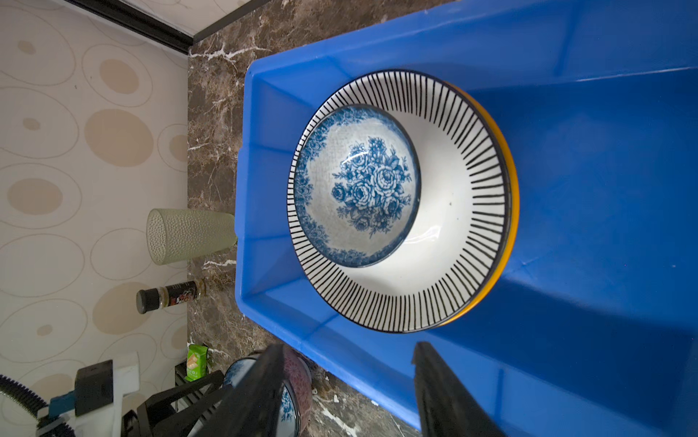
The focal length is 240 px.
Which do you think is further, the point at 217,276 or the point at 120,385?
the point at 217,276

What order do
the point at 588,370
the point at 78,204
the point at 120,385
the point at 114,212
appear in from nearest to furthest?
1. the point at 588,370
2. the point at 120,385
3. the point at 78,204
4. the point at 114,212

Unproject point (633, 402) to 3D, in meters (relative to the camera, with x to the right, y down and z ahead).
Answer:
(0.192, 0.117, 0.164)

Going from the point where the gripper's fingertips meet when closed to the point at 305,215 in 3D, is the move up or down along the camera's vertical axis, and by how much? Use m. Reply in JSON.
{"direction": "up", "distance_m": 0.051}

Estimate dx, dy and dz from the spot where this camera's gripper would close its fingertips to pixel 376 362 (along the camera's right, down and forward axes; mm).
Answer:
(23, 59, 101)

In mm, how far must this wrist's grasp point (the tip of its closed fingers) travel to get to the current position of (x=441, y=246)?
135

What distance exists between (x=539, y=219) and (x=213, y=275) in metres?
0.536

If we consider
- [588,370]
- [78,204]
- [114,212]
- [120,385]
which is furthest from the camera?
[114,212]

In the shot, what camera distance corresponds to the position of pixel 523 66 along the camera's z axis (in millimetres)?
167

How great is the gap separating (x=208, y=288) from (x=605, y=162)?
0.611 m

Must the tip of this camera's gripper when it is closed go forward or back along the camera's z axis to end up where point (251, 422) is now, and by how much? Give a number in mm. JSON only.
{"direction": "back", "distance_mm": 28}

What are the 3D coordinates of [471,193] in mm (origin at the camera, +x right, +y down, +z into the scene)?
(91, -16, 182)

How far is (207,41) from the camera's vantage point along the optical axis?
476mm

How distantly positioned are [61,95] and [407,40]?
2.016 feet

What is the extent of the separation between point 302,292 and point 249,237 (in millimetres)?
89

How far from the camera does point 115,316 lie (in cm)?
51.9

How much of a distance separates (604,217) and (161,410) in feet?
1.532

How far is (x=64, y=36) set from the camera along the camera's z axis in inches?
16.71

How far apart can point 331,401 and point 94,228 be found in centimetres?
54.2

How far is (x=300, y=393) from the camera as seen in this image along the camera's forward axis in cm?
30.5

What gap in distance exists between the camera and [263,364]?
79 mm

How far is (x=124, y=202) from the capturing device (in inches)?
20.09

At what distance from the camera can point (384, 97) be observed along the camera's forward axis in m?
0.206

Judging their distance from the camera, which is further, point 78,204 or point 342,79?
point 78,204

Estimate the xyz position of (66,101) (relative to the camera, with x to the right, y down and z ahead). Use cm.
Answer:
(-50.3, -19.0, 43.4)

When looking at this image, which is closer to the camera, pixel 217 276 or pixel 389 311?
pixel 389 311

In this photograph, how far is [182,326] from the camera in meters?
0.630
